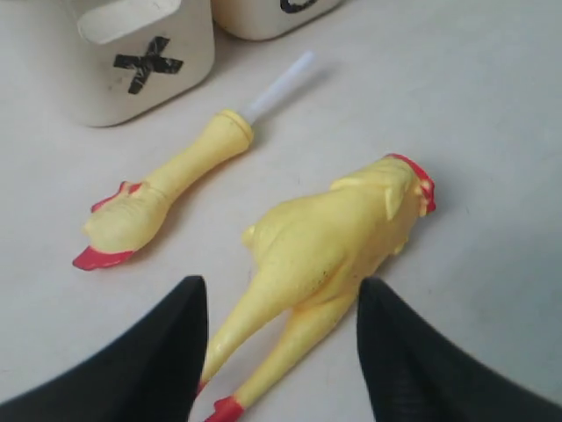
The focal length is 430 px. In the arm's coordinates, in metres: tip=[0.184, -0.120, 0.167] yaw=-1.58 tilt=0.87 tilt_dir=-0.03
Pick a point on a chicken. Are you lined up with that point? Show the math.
Chicken: at (317, 243)
Where the gripper would land if lowered straight down: (277, 377)
Error right in the image ≈ 0.021 m
Error up in the image ≈ 0.060 m
Image right, in the arm's axes = (cos(yaw), sin(yaw)) = (cos(-1.58), sin(-1.58)) = (-0.009, -1.000)
Image up, in the arm's axes = (-sin(yaw), cos(yaw)) = (1.000, -0.009)
Move = error right × image right + error up × image up = 0.021 × (-0.009, -1.000) + 0.060 × (1.000, -0.009) = (0.060, -0.022) m
Target = tip + move = (0.184, -0.120) + (0.060, -0.022) = (0.244, -0.142) m
Length of the move = √(0.060² + (-0.022)²) = 0.064 m
Lined up (within 0.02 m)? 0.064 ≥ 0.02, so no
